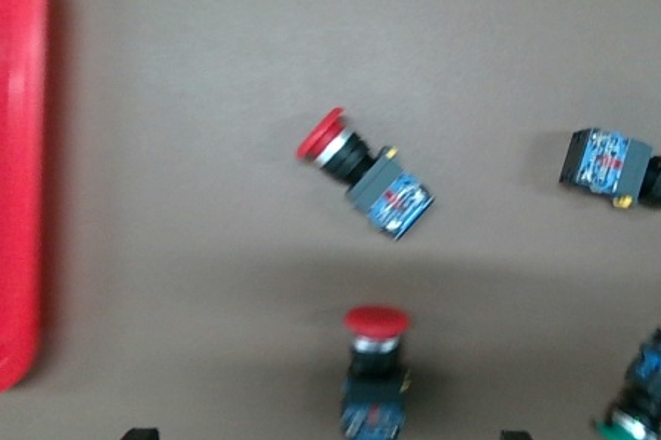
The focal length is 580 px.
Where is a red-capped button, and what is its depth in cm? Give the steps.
Pixel: (373, 322)
Edges: (345, 322), (408, 322)
Apparent span = 408 − 345 = 63 px
True span ≈ 3.8 cm
Depth = focal length × true span ÷ apparent span = 580 × 3.8 ÷ 63 = 35.0 cm
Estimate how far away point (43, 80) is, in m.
0.336
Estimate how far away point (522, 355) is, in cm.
36.3
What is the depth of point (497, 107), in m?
0.348
